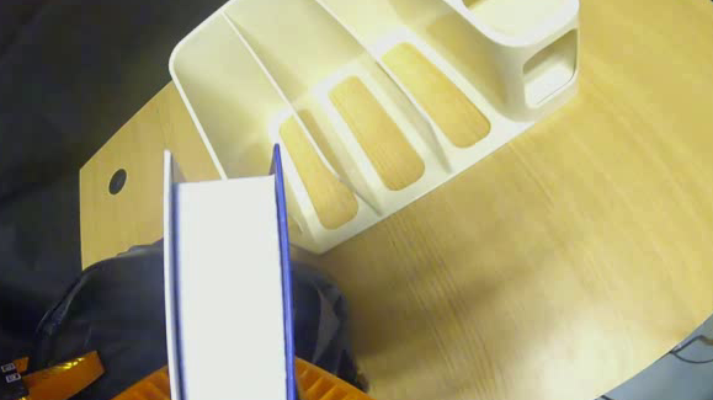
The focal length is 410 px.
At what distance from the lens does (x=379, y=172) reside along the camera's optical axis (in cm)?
41.6

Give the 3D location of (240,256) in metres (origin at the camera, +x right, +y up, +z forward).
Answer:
(-0.033, -0.019, 0.108)

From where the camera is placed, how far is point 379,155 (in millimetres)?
423

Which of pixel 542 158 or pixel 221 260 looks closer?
pixel 221 260

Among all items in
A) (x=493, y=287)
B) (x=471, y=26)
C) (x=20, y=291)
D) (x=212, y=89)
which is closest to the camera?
(x=471, y=26)

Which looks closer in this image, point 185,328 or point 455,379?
point 185,328

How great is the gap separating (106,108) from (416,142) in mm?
585

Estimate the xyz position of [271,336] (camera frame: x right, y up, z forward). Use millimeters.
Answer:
(-22, -45, 105)

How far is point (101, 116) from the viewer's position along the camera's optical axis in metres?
0.63

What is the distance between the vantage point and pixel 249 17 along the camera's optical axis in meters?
0.35

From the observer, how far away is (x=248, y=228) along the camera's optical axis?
0.11 meters

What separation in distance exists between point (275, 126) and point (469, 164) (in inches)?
9.93

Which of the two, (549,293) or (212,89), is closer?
(549,293)

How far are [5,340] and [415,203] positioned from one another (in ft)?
3.02

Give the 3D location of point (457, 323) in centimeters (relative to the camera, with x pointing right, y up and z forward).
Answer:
(9.6, -11.9, 32.8)

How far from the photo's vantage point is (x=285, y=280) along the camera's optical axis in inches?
4.33

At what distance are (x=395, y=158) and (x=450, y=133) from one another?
0.07 meters

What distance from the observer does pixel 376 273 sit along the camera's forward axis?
0.38 meters

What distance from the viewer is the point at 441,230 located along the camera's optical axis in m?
0.37

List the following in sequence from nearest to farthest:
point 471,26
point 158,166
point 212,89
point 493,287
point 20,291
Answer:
point 471,26
point 493,287
point 212,89
point 158,166
point 20,291

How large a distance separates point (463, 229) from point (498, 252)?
4.2 centimetres

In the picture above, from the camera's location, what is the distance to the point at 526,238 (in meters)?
0.33

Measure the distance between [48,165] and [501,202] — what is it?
84.5 centimetres
